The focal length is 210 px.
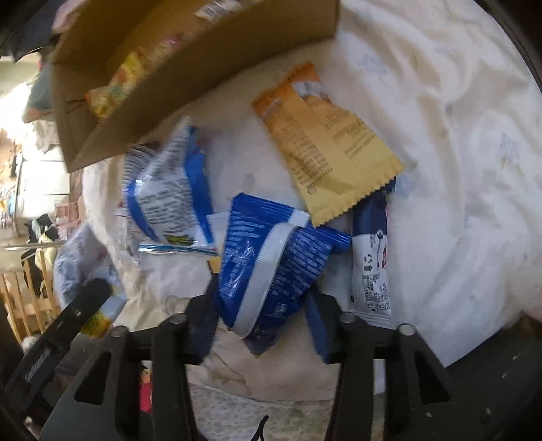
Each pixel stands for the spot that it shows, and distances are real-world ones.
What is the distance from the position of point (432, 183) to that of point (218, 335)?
194 mm

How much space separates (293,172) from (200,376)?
0.221 m

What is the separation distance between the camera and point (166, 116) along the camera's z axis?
178 millimetres

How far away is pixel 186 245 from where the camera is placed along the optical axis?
0.151 metres

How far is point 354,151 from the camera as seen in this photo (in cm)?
10.1

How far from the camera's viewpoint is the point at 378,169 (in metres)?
0.093

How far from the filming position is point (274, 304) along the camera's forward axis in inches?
3.80

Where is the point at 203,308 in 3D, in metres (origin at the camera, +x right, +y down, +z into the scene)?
(-0.027, 0.037, 0.086)

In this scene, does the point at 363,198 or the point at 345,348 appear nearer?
the point at 345,348

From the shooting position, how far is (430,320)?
0.287ft

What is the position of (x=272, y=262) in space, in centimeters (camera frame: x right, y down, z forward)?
(0.4, 1.6, 9.3)

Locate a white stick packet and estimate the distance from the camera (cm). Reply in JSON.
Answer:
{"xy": [371, 268], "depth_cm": 9.8}

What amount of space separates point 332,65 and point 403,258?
0.139 metres

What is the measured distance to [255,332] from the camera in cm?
10.0

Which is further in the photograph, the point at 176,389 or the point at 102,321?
the point at 102,321

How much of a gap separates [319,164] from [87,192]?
1.396ft

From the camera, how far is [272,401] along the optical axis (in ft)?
0.477
